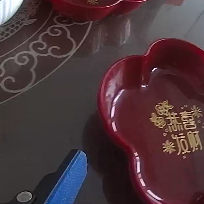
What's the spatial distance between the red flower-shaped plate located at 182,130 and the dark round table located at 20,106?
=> Approx. 6.0 in.
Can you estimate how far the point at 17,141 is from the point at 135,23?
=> Approx. 8.4 in.
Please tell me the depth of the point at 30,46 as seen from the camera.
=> Approx. 8.8 in.
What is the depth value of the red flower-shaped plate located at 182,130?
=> Approx. 7.7 in.
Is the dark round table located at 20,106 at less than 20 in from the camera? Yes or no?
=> Yes.
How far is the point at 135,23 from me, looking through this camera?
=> Approx. 11.2 in.
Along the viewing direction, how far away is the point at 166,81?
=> Approx. 8.7 in.
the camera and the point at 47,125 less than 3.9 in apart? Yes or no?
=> No.
